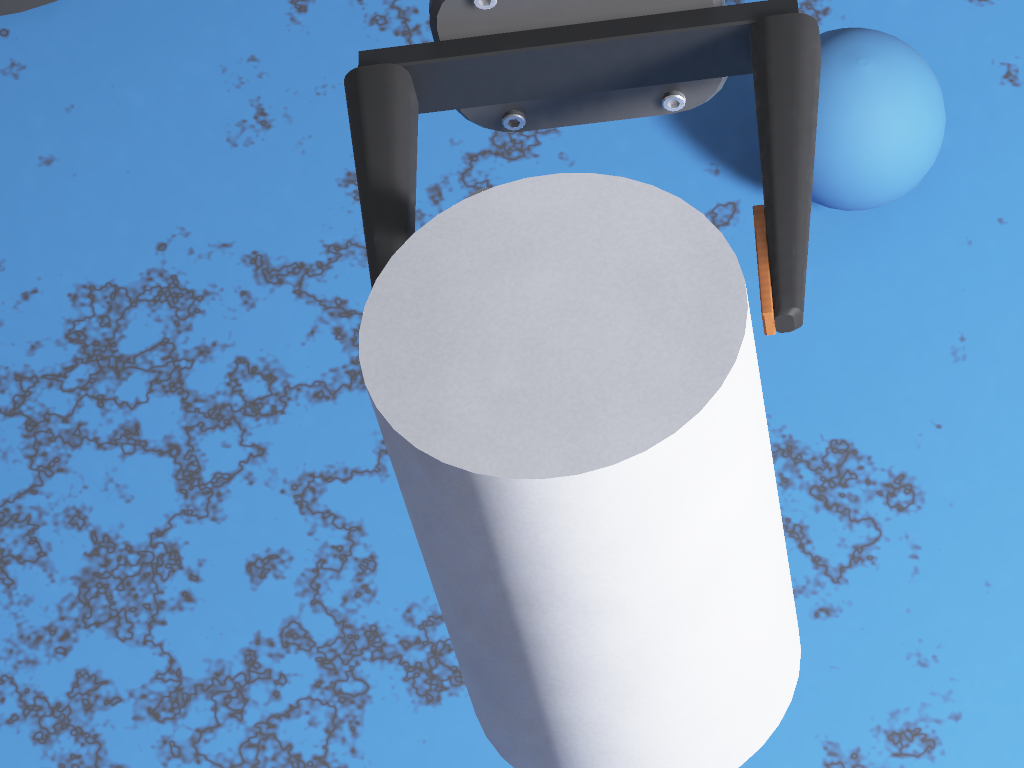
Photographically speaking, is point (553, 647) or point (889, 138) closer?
point (553, 647)

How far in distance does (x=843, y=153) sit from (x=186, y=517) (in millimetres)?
225

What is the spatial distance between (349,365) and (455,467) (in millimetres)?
406

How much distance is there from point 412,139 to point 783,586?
0.124 meters

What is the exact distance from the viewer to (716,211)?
0.878 m

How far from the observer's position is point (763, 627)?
0.500m

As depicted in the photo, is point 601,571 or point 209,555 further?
point 209,555

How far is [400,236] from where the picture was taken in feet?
1.773

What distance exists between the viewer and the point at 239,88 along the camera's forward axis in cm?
90.2

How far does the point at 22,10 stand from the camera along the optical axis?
0.912 m

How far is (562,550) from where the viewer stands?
0.454 m

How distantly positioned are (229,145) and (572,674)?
437 millimetres

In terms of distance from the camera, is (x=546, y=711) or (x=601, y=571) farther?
(x=546, y=711)

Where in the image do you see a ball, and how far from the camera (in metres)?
(873, 120), 0.834 metres

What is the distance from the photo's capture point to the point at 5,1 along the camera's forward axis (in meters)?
0.907

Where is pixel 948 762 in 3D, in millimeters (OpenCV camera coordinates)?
(123, 107, 780)

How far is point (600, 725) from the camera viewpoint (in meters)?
0.498

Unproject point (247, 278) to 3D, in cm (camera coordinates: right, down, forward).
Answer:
(-8.2, -3.3, 86.4)
